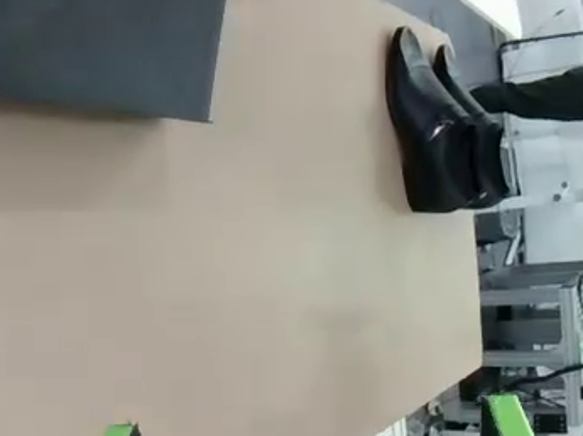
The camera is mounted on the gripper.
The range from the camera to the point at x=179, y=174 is 53 cm.
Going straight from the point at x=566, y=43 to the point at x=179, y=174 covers 396 cm.
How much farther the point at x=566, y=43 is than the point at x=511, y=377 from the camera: 112 cm.
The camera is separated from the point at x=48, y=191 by 43 cm.
